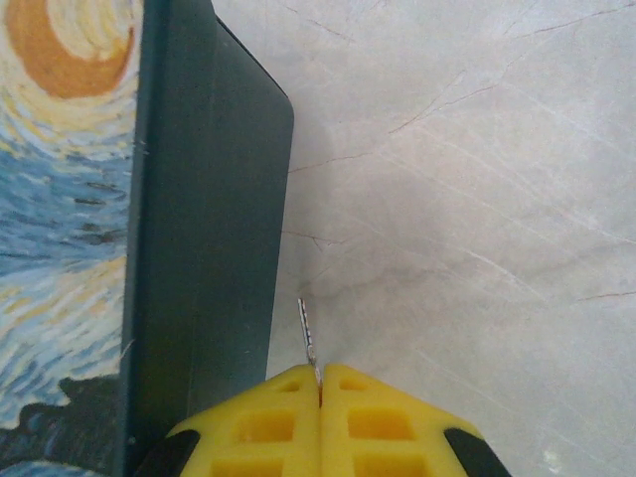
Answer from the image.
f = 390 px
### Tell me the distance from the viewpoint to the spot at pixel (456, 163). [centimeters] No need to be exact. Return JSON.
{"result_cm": 11}

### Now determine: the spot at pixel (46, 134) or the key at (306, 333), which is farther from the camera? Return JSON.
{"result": "key at (306, 333)"}

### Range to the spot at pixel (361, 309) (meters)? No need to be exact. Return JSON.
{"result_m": 0.12}

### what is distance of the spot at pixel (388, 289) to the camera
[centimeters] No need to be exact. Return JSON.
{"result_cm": 12}

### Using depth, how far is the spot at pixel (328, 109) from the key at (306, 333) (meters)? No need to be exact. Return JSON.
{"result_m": 0.07}

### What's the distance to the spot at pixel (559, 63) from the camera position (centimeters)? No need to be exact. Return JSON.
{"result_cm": 11}

